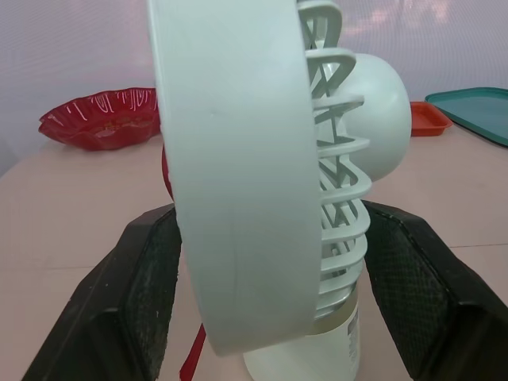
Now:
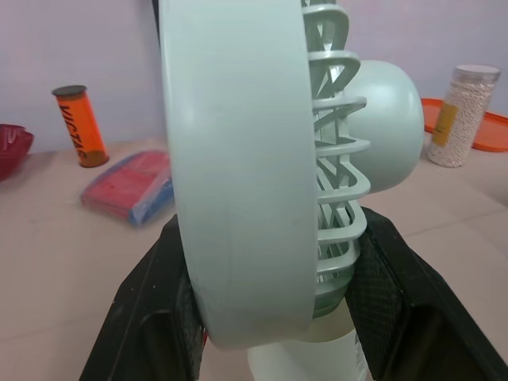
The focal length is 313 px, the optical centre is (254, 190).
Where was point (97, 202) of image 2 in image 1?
hidden
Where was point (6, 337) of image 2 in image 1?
hidden
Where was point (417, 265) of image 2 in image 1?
on the gripper
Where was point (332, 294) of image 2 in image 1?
on the gripper
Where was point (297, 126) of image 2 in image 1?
moved
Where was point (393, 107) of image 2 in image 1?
moved
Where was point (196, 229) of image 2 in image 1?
moved
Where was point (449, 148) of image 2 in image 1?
out of view
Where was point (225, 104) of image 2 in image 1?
moved
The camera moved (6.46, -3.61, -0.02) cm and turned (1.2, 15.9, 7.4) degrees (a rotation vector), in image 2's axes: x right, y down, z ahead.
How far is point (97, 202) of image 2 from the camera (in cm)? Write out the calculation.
Same point in image 1: hidden, so can't triangulate
Depth ≈ 39.3 cm
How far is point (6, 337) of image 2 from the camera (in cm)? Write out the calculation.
Same point in image 1: hidden, so can't triangulate
Depth ≈ 25.7 cm
